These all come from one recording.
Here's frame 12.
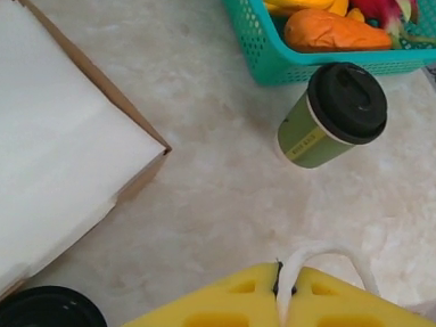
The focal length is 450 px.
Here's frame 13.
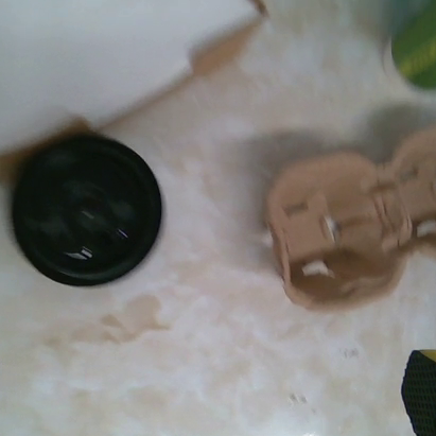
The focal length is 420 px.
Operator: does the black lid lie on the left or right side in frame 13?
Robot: left
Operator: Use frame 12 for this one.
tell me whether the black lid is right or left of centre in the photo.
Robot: right
